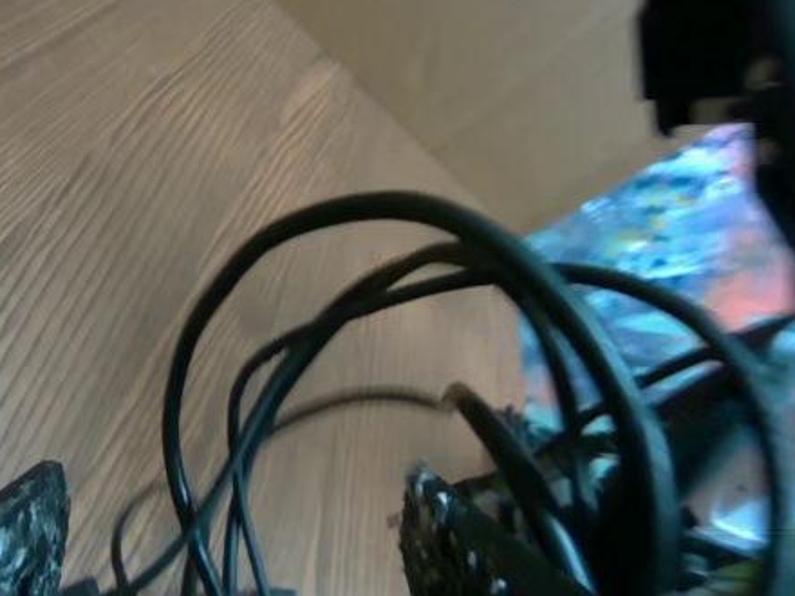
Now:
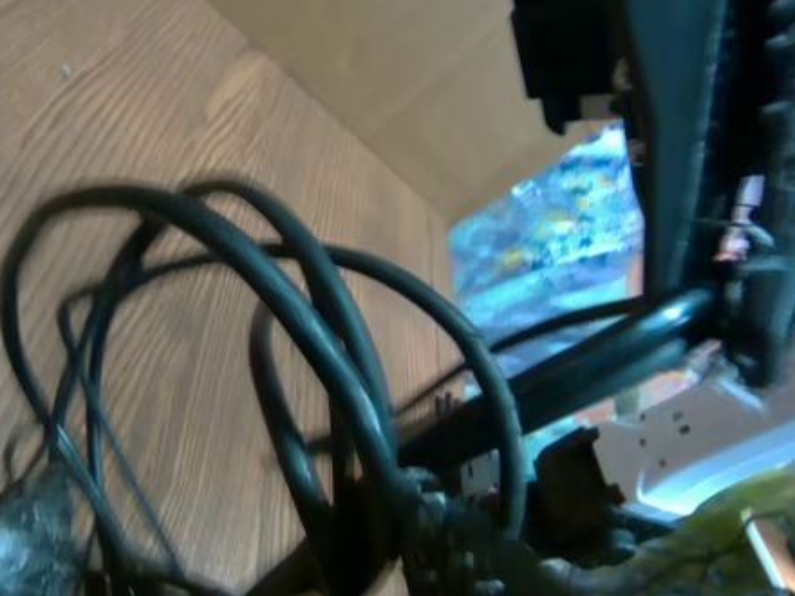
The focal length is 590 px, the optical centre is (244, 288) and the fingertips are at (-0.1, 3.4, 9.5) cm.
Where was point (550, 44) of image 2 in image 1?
[672, 44]
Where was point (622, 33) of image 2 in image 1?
[768, 31]
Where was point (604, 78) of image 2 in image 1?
[735, 79]
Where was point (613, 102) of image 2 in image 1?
[735, 105]
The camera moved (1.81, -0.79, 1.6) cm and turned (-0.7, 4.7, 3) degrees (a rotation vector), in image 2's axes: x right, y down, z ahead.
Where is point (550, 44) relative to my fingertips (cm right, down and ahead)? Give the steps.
Same point in image 1: (672, 44)
Lens distortion: too large to triangulate
Depth by eye ≈ 15.0 cm
Right of the camera ≈ 7.9 cm
Down from the camera ≈ -6.3 cm
Offset = (right, down, depth) - fingertips = (7.9, -6.3, 15.0) - (-0.1, 3.4, 9.5) = (8.0, -9.7, 5.5) cm
Is that point where the fingertips would close? no
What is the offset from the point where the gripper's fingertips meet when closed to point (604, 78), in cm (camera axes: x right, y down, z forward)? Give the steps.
Same point in image 1: (735, 79)
Lens distortion: too large to triangulate
Depth by eye ≈ 15.1 cm
Right of the camera ≈ 9.4 cm
Down from the camera ≈ -5.4 cm
Offset = (right, down, depth) - fingertips = (9.4, -5.4, 15.1) - (-0.1, 3.4, 9.5) = (9.5, -8.8, 5.6) cm
Is that point where the fingertips would close? no
